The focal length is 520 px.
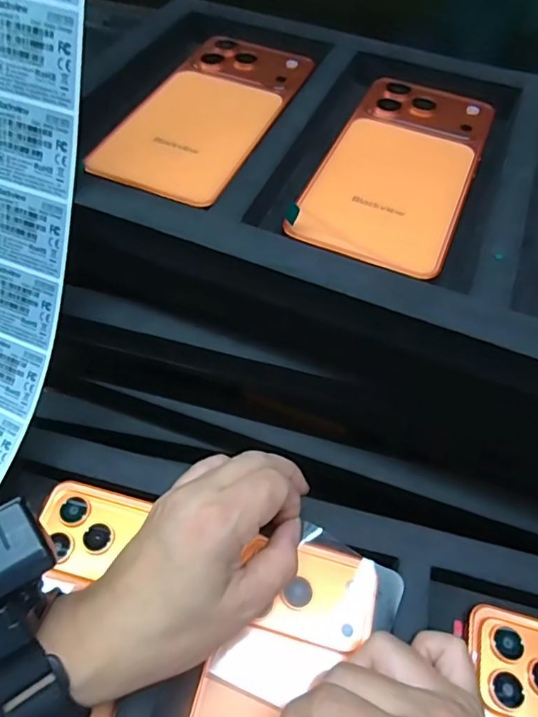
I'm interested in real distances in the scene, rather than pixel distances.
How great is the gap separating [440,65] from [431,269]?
0.563ft

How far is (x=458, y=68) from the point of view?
1.078ft

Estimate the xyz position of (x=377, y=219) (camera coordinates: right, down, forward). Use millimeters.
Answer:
(52, -67, 256)

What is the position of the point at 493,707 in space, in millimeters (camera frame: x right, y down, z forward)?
(105, 163, 246)

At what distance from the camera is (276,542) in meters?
0.245

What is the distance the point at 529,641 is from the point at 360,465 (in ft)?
0.385

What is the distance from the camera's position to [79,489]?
29.1 cm

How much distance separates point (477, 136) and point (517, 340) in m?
0.147

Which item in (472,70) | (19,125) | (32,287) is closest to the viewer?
(19,125)

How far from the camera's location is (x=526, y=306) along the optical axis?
24.1 centimetres

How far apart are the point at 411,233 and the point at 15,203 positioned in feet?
0.610

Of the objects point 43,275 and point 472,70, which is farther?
point 472,70

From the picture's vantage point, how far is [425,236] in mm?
250

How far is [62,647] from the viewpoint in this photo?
0.199 meters

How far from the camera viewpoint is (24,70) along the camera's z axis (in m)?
0.217

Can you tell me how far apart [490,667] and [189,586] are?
0.157 m

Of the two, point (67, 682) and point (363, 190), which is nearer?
point (67, 682)

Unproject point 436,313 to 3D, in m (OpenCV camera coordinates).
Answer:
(0.067, -0.018, 0.211)

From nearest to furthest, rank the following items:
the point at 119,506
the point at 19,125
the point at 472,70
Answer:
the point at 19,125
the point at 119,506
the point at 472,70

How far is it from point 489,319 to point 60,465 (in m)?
0.228

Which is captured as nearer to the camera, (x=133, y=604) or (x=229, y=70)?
(x=133, y=604)

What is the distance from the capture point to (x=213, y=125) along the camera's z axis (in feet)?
0.966

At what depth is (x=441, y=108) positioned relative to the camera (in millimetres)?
313
